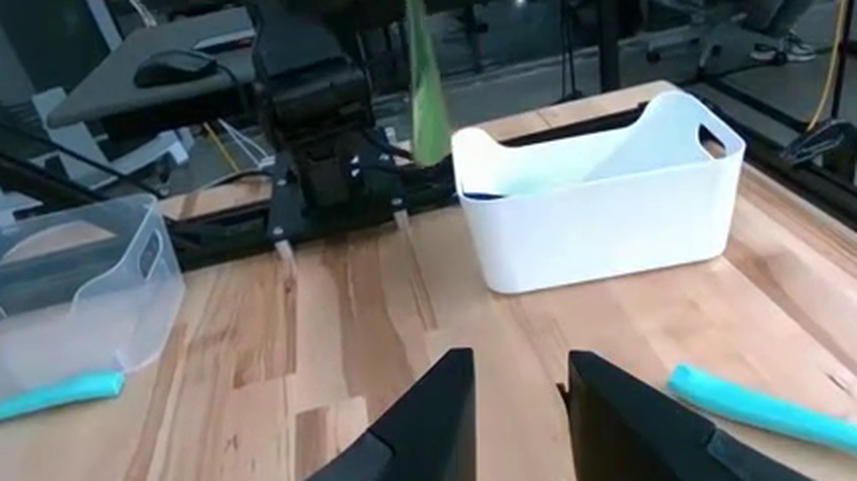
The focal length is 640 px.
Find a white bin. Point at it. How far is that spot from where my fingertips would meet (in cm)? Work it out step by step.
Where the fingertips would meet: pixel (530, 370), depth ≈ 10.9 cm
White bin: pixel (602, 205), depth ≈ 41.9 cm
Ahead = object depth − fingertip depth = 41.9 − 10.9 = 31.0 cm
Right of the fingertips ≈ 7.7 cm
Down from the fingertips ≈ -5.6 cm
Total distance = √(ahead² + right² + down²) = √(31.0² + 7.7² + (-5.6)²) = 32.4 cm
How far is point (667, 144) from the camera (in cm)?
52.4
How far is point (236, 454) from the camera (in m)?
0.373
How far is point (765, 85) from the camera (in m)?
2.817
